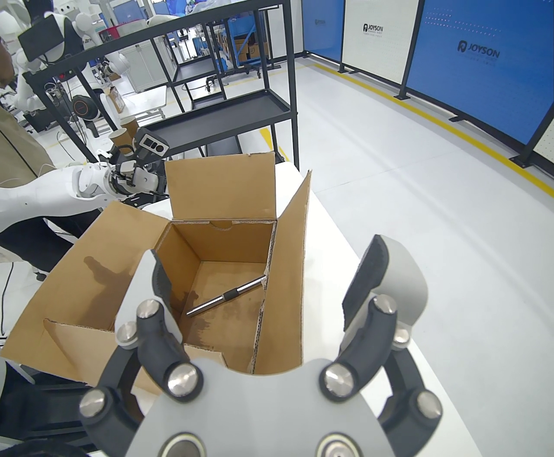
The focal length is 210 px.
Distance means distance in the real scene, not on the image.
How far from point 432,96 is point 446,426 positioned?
8.506 feet

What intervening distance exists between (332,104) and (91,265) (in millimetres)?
2690

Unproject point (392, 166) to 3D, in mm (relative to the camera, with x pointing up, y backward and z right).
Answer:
(492, -1553, 930)

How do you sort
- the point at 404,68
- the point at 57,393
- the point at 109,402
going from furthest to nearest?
the point at 404,68 > the point at 57,393 > the point at 109,402

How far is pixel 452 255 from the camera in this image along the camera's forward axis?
1081 millimetres

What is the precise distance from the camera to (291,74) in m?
0.711

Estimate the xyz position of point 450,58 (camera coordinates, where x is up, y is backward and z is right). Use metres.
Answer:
(1.475, -1.566, 1.521)

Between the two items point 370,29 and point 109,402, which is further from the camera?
point 370,29

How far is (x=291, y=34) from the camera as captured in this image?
0.634 metres

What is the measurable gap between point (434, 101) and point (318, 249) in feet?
7.807

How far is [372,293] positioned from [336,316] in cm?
37.4

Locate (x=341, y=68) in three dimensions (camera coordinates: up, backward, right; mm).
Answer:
(2420, -2924, 1048)

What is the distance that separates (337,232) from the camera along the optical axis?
1.771ft

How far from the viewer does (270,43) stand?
10.973 ft

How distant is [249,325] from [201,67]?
2036 millimetres

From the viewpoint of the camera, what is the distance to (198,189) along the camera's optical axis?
0.411 m

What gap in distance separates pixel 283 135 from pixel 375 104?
1.150 meters

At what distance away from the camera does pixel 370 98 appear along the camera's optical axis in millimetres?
2326

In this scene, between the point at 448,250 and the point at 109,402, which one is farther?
the point at 448,250

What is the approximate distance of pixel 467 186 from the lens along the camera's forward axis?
1.346 m

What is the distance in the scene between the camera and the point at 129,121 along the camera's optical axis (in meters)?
0.859

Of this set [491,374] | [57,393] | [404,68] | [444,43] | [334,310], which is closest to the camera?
[334,310]

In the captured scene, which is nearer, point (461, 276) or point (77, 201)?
point (77, 201)
